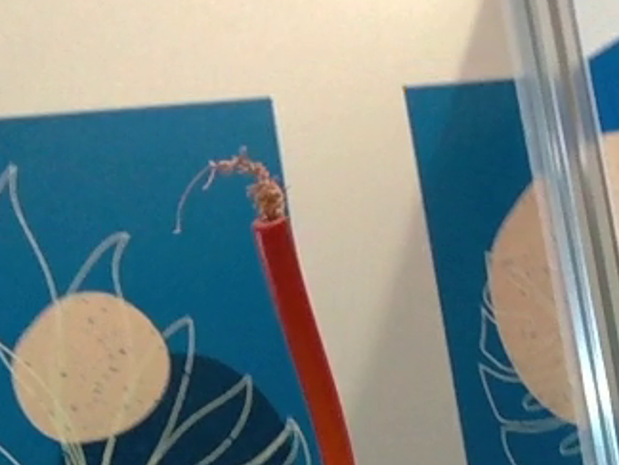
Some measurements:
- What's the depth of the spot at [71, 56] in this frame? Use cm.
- 55.3 cm
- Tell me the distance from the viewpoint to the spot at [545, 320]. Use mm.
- 598 mm
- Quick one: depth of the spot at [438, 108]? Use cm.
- 61.0 cm
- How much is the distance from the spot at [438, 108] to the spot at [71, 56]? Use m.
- 0.282 m
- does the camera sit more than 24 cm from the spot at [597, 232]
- Yep
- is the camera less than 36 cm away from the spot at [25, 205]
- Nope
